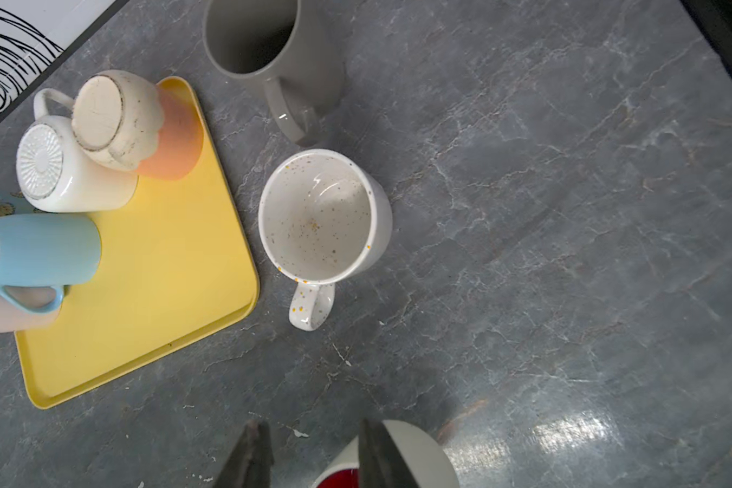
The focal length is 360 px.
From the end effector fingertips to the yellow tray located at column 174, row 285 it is 35.5 centimeters.
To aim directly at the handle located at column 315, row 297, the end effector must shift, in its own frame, down.
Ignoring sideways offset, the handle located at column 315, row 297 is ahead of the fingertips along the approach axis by 15.7 centimeters.
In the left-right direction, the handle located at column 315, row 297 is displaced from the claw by 0.5 centimeters to the right.
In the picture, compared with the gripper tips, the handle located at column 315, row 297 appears higher.
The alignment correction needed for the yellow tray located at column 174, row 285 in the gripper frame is 15.3 centimeters to the left and 15.0 centimeters down.
